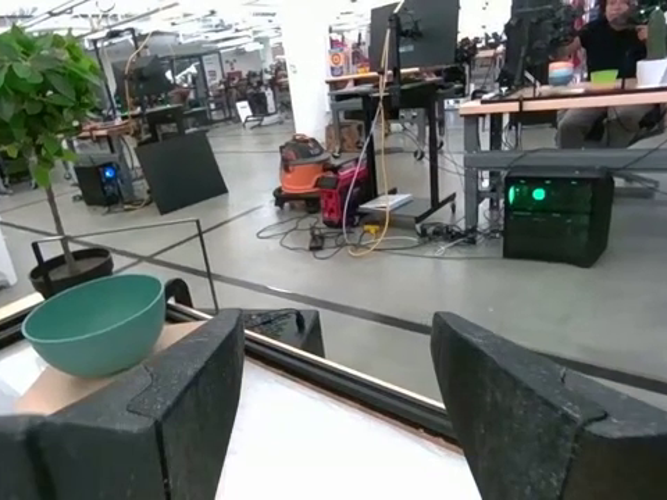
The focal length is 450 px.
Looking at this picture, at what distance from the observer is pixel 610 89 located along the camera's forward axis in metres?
2.32

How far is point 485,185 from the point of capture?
3.09 meters

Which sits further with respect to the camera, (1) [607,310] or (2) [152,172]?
(2) [152,172]

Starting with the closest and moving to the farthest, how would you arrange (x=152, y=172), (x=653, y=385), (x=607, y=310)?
1. (x=653, y=385)
2. (x=607, y=310)
3. (x=152, y=172)

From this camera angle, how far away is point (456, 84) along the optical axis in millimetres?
3169

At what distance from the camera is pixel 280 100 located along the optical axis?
554.9 centimetres

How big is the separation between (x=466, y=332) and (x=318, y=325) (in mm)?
1208

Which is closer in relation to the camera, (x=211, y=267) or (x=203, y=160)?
(x=211, y=267)

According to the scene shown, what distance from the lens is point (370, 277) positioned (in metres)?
2.78

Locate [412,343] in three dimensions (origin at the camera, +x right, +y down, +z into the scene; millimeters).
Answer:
(352, 426, 2070)

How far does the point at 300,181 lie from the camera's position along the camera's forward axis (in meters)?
3.91

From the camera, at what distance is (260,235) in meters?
3.81

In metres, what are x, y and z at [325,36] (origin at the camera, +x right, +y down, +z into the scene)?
(-0.075, -1.926, 4.068)

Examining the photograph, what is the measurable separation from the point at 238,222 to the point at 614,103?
3.08 m

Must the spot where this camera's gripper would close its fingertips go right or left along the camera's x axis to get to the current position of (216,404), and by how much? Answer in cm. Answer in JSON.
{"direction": "left", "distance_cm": 2.5}

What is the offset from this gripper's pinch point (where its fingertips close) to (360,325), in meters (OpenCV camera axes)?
(0.129, 0.361, 2.163)

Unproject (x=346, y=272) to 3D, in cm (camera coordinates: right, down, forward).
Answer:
(7.8, 14.6, 286.7)

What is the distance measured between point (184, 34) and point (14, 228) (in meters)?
2.83

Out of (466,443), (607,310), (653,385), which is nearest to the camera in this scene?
(466,443)

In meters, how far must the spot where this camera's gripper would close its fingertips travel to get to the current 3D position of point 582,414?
0.06

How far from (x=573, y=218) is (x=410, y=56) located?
1478 mm

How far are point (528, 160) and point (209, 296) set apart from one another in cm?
205.4

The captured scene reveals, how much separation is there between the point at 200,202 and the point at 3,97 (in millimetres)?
4395

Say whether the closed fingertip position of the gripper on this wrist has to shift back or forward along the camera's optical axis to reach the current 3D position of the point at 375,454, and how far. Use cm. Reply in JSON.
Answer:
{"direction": "forward", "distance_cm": 30.0}

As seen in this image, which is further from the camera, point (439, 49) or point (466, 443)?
point (439, 49)

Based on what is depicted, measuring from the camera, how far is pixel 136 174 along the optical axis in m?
5.04

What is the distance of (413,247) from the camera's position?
3089 mm
